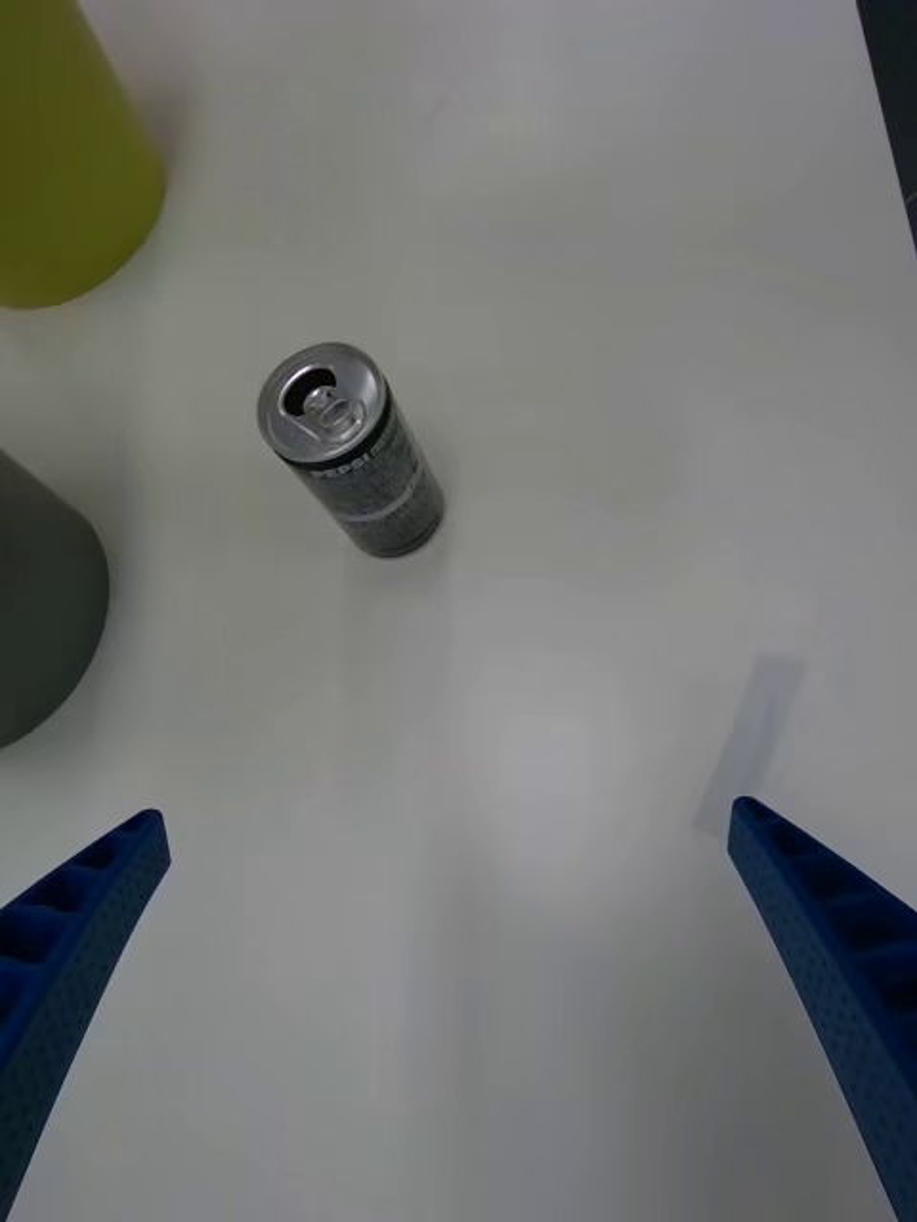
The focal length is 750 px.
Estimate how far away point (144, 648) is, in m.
0.393
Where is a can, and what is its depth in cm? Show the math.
Position in the image: (339, 422)
Opposite edges: (309, 488), (400, 415)
Size in pixels = √((400 - 309)² + (488 - 415)²) = 117 px
Physical size ≈ 4.7 cm
Distance = focal length × physical size / size in pixels = 750 × 4.7 / 117 = 30.1 cm
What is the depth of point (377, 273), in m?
0.432
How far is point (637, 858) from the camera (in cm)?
31.4
